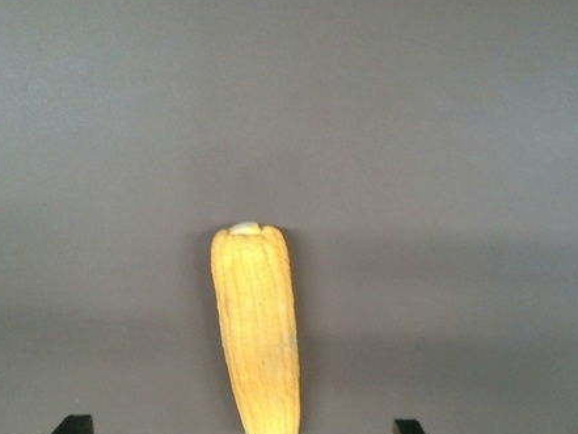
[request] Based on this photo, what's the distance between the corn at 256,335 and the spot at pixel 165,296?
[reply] They're about 81mm apart.
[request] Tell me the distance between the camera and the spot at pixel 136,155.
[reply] Approximately 347mm.
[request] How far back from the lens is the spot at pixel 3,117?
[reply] Maybe 343mm.
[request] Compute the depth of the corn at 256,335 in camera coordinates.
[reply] The depth is 316mm.
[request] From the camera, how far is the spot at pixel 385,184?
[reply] Looks like 351mm.
